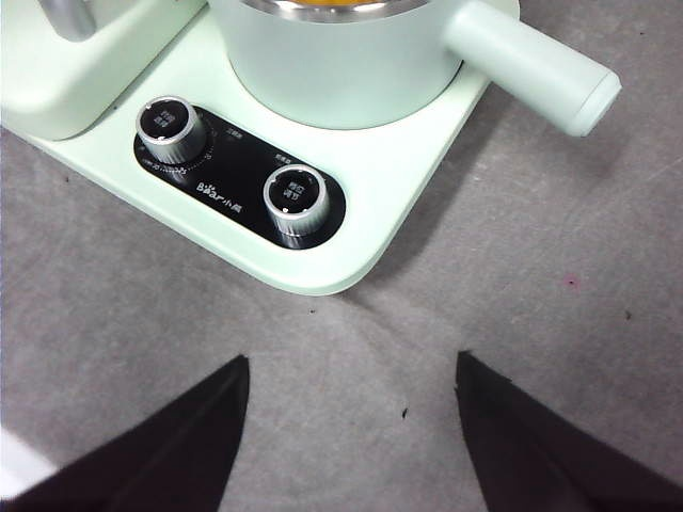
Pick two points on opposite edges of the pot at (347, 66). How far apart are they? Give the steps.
Physical span ≈ 20.0 cm
Edges: (229, 59), (609, 69)
Span in the image = √((609 − 229)² + (69 − 59)²) = 380 px
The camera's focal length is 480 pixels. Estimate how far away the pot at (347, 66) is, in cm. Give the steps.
Distance from the camera = focal length × physical span ÷ span in the image = 480 × 20.0 ÷ 380 = 25.3 cm
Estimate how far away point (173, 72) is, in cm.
30.4
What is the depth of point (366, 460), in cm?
27.1
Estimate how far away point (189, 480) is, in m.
0.09
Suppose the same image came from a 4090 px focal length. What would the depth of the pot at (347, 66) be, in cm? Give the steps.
Distance from the camera = focal length × physical span ÷ span in the image = 4090 × 20.0 ÷ 380 = 215.3 cm
